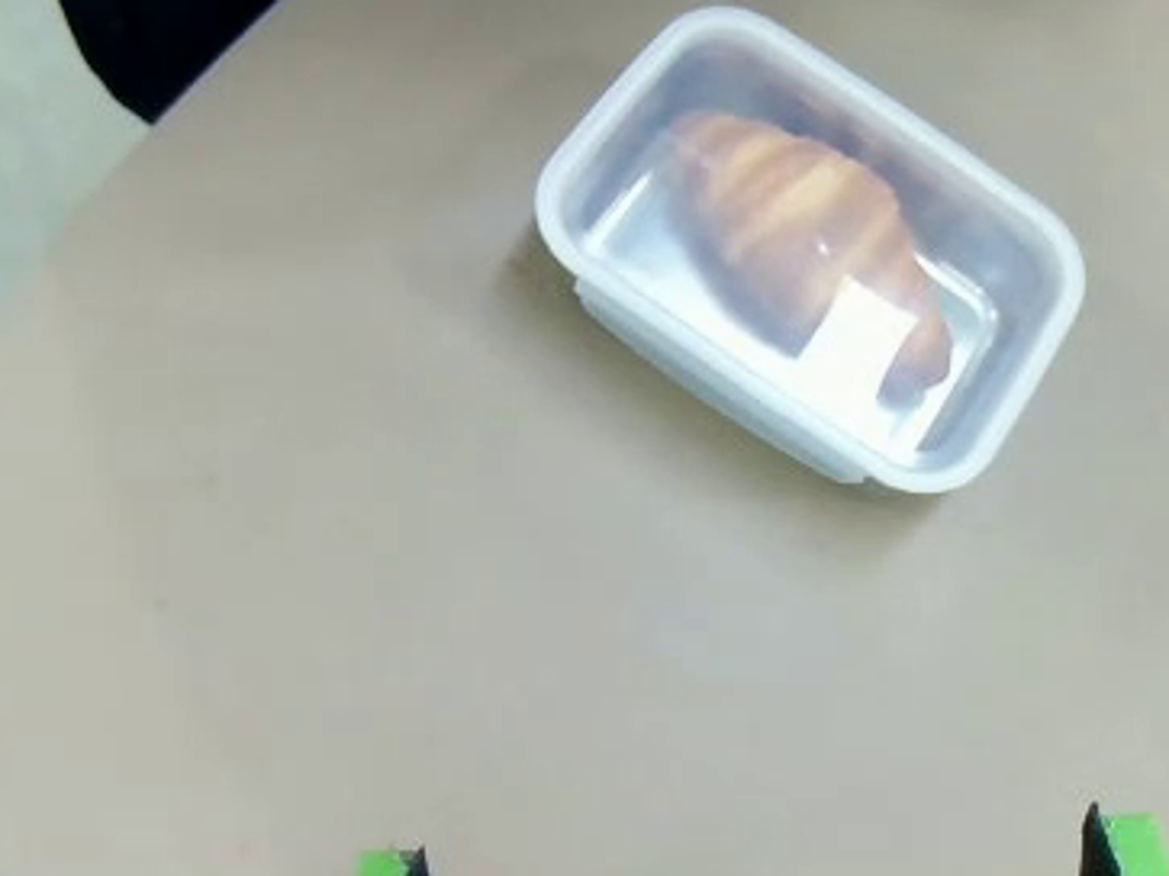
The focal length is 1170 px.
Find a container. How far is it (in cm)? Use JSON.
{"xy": [758, 220], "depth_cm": 44.0}
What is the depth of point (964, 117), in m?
0.509
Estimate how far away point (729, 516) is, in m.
0.453
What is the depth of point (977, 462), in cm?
42.3
